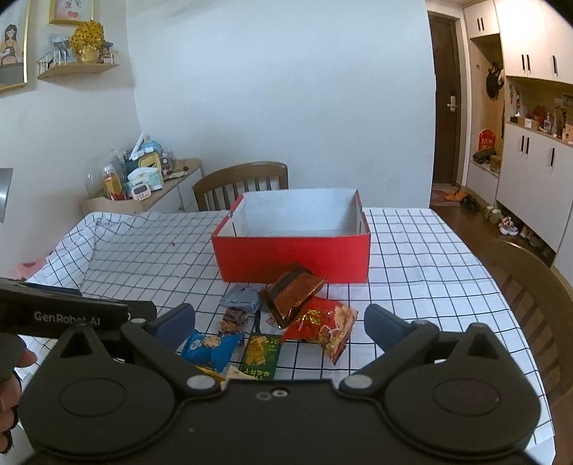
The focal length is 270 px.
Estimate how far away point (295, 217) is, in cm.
64.9
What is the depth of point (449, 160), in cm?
259.7
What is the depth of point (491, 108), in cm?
200.2
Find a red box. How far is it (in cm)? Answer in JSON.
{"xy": [319, 230], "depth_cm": 65.5}
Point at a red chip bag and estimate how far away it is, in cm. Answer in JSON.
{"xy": [325, 322], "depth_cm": 33.8}
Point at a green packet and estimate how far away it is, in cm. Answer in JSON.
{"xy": [259, 362], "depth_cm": 33.6}
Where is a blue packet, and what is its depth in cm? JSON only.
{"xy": [243, 297], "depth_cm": 45.4}
